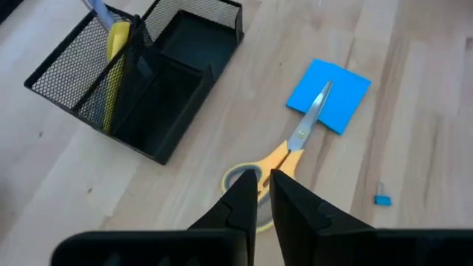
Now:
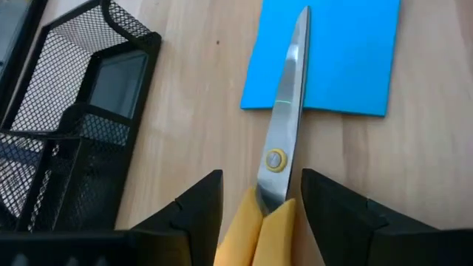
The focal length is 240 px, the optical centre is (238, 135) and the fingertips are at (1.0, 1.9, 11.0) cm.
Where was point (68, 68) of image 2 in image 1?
[167, 11]
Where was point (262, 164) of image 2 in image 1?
[294, 133]
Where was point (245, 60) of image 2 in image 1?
[294, 81]
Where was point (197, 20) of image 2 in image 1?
[270, 43]
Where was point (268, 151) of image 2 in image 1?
[298, 129]
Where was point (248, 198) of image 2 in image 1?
[285, 143]
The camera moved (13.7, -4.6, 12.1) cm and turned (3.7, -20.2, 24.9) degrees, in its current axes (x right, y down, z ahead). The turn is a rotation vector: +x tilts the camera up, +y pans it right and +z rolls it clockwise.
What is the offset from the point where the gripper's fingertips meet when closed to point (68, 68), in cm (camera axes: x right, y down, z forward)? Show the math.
Same point in image 1: (167, 11)
Lens distortion: small
With the camera's turn undone = (167, 11) rotated by (-3.7, 20.2, -24.9) degrees = (214, 57)
Parallax in x = 214 - 68 = 146 px
Pixels from centre = 214 - 238 = -24 px
Depth = (focal length × move right - pixels from centre × move ahead) / parallax = (240 × 13.7 - (-24) × 12.1) / 146 = (3288 - (-290.4)) / 146 = 3578.4 / 146 = 24.5 cm
Right of the camera ≈ -17.6 cm
Down from the camera ≈ -6.9 cm
From the fingertips = (right, down, depth) - fingertips = (-17.6, -6.9, 24.5) - (1.0, 1.9, 11.0) = (-18.6, -8.8, 13.5) cm
Is that point where the fingertips would close? no
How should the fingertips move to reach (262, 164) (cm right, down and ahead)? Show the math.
Same point in image 1: (294, 133)
Lens distortion: small
With the camera's turn undone = (294, 133) rotated by (-3.7, 20.2, -24.9) degrees = (389, 102)
Parallax in x = 389 - 262 = 127 px
Pixels from centre = 389 - 238 = 151 px
Depth = (focal length × move right - pixels from centre × move ahead) / parallax = (240 × 13.7 - 151 × 12.1) / 127 = (3288 - 1827.1) / 127 = 1460.9 / 127 = 11.5 cm
Right of the camera = (x - centre x) × depth / focal length = (262 - 238) × 11.5 / 240 = 1.1 cm
Down from the camera = (y - centre y) × depth / focal length = (164 - 135) × 11.5 / 240 = 1.4 cm
From the fingertips = (right, down, depth) - fingertips = (1.1, 1.4, 11.5) - (1.0, 1.9, 11.0) = (0.1, -0.5, 0.5) cm
Is that point where the fingertips would close? maybe
